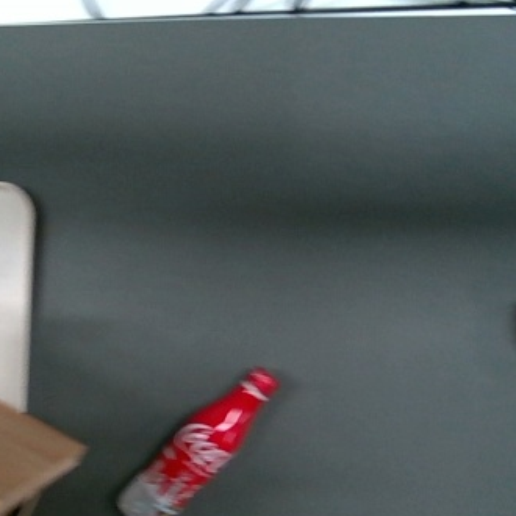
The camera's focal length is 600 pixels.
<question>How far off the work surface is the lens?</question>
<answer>23.5 inches</answer>
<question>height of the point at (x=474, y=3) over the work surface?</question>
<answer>0.0 inches</answer>
